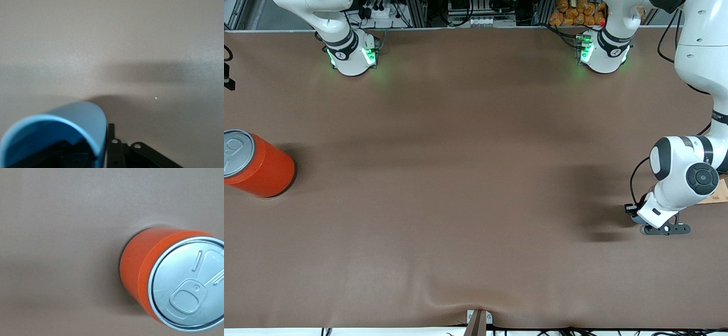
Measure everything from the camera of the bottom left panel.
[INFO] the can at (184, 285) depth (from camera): 19 in.
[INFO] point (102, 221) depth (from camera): 26 in.
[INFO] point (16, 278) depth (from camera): 25 in.
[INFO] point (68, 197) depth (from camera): 25 in.
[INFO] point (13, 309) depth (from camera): 26 in.
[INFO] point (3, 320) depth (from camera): 26 in.
